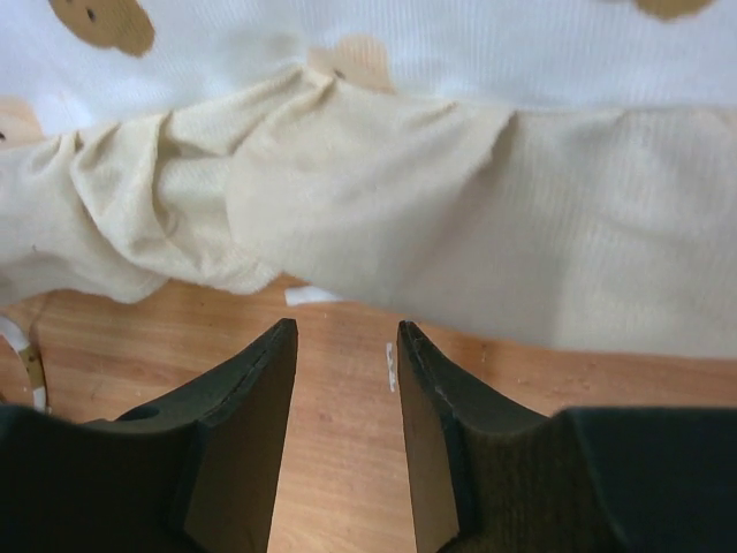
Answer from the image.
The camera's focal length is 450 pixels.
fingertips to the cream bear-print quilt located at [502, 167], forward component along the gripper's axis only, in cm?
Around 1 centimeter forward.

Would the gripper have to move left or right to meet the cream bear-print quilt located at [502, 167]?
Right!

